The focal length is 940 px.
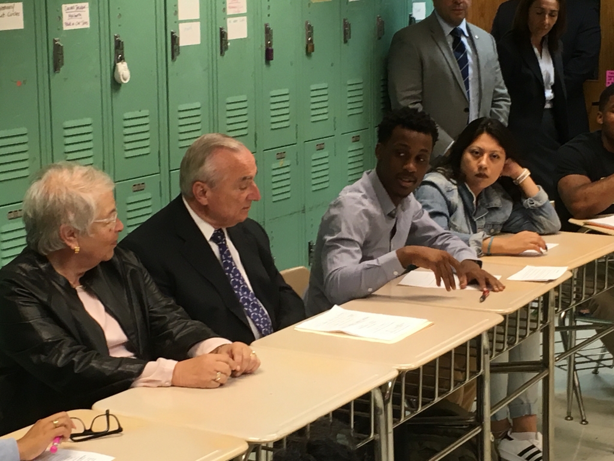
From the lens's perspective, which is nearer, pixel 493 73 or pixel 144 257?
pixel 144 257

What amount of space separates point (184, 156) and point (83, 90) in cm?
113

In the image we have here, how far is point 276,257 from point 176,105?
3.56ft

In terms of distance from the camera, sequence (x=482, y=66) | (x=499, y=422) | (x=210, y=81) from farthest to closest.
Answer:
(x=482, y=66)
(x=210, y=81)
(x=499, y=422)

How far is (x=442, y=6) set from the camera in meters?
5.36

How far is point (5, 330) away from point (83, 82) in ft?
5.82

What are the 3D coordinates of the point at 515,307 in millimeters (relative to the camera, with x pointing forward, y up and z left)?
(2873, -235, -635)

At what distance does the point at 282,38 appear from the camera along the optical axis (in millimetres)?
4918

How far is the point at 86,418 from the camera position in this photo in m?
2.03

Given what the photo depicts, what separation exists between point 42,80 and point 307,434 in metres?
2.03

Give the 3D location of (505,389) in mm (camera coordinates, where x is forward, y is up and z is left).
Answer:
(3553, -597, -749)

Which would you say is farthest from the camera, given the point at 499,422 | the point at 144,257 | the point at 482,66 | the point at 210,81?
the point at 482,66

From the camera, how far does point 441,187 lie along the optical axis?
12.0ft

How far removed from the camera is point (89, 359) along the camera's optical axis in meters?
2.27

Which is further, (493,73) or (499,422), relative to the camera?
(493,73)

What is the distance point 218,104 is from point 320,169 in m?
0.97

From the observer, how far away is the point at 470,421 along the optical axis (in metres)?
2.92

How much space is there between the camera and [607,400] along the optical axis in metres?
4.32

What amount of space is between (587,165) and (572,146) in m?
0.11

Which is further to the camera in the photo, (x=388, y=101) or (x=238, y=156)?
(x=388, y=101)

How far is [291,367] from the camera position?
7.64 feet

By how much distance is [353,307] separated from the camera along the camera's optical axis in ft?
9.53

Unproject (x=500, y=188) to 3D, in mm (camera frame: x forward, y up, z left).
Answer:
(3912, 175, -805)
